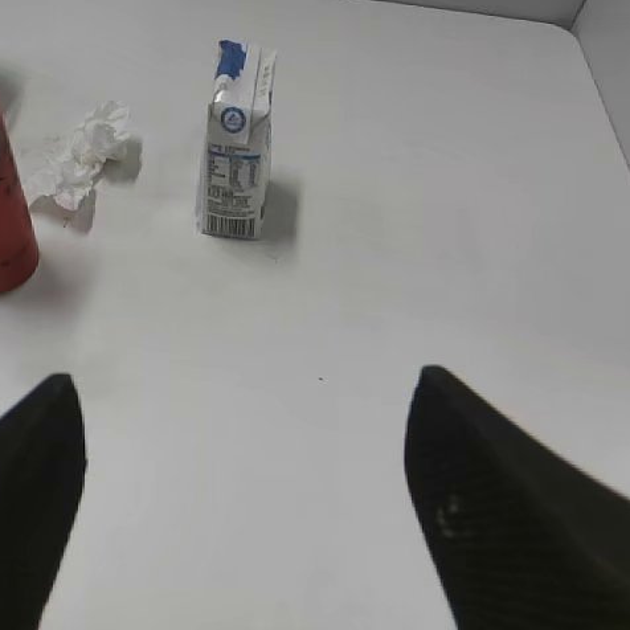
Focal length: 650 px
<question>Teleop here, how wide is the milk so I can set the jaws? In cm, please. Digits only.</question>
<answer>3.8</answer>
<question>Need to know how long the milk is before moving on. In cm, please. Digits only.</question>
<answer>11.6</answer>
